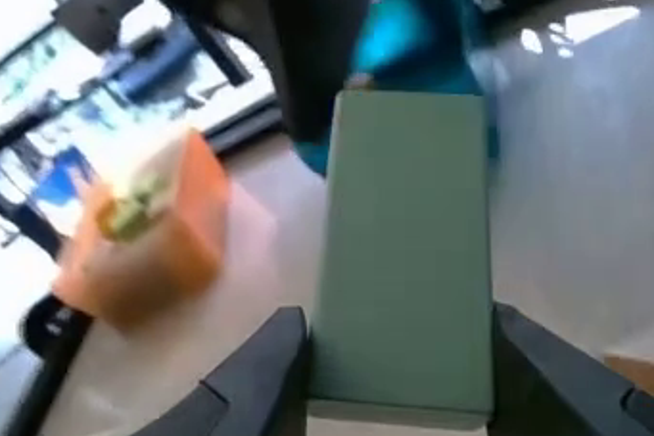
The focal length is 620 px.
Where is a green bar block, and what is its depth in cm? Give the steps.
Position in the image: (403, 294)
Endpoints: (324, 256), (489, 260)
Span in the image = √((489 - 324)² + (260 - 256)²) = 165 px
True span ≈ 2.6 cm
Depth = focal length × true span / span in the image = 620 × 2.6 / 165 = 9.8 cm
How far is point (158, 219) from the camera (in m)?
0.488
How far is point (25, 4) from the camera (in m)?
3.132
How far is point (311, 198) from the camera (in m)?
0.482
